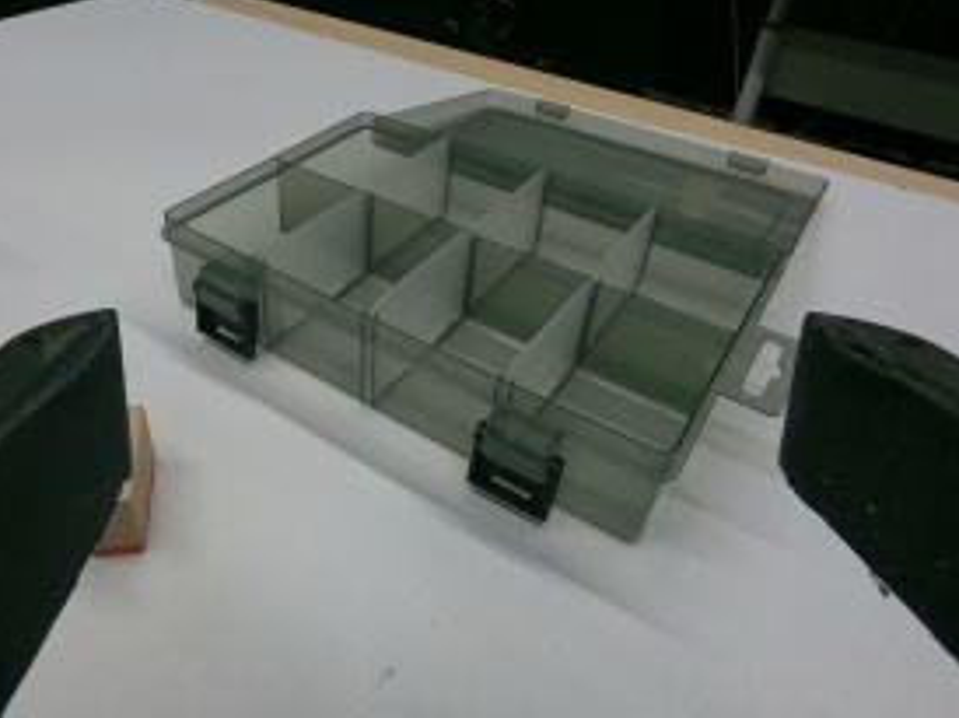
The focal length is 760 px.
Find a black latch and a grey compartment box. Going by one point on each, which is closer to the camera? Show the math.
Black latch: at (516, 474), depth ≈ 22.4 cm
Grey compartment box: at (498, 253), depth ≈ 27.8 cm
Comparison: 22.4 < 27.8
Closer to the camera: black latch
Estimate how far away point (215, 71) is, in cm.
51.6
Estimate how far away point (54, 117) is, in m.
0.447
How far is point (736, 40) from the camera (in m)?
1.653
